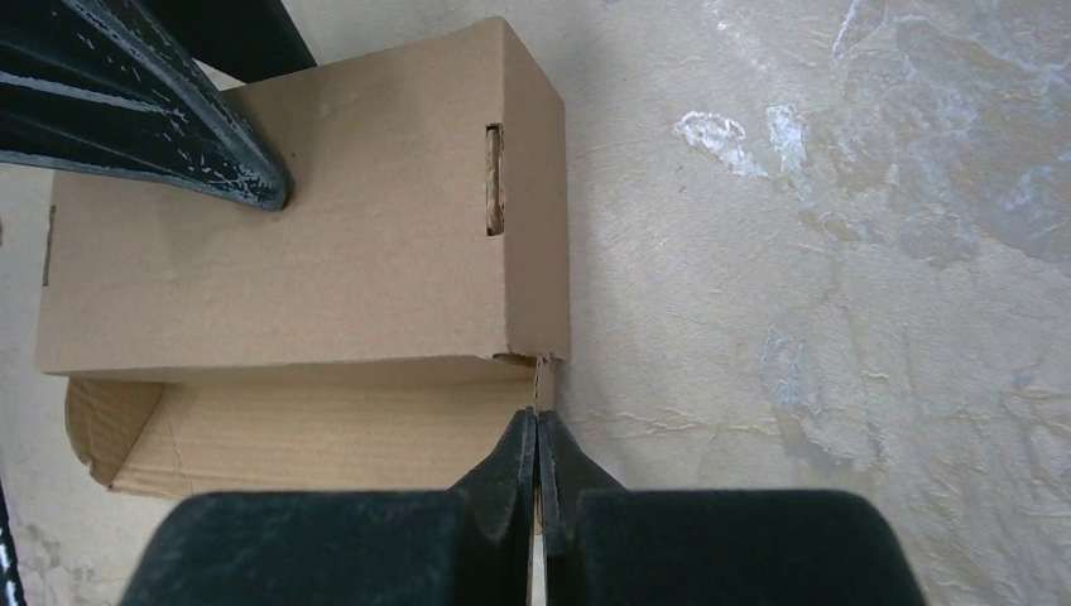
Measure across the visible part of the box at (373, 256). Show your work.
Actual size ≈ 18.3 cm
Edges: (45, 269), (567, 249)
Apparent size = √((567 - 45)² + (269 - 249)²) = 522 px
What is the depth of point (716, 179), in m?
0.174
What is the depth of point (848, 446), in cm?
15.7
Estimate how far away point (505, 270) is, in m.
0.136
